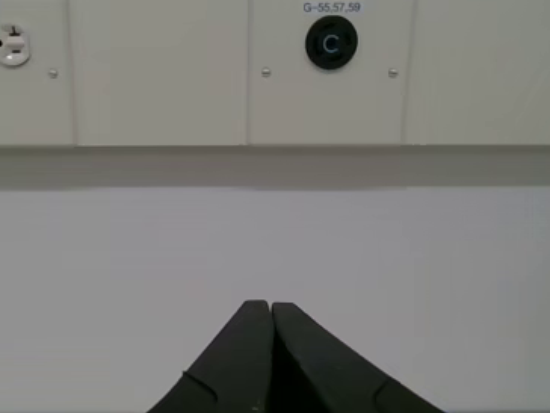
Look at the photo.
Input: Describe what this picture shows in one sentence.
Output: A dark gripper points toward a plain pale wall, above which runs a band of off-white panels with electrical sockets and screws.
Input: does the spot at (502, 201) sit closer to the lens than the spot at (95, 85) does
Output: no
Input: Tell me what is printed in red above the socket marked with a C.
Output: The printing is blue, not red; it reads G-55,57,59.
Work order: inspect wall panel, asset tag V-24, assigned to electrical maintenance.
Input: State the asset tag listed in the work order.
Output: The asset tag listed is V-24.
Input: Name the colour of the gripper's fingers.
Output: Black
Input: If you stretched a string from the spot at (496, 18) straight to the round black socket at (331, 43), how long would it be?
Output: 138 millimeters
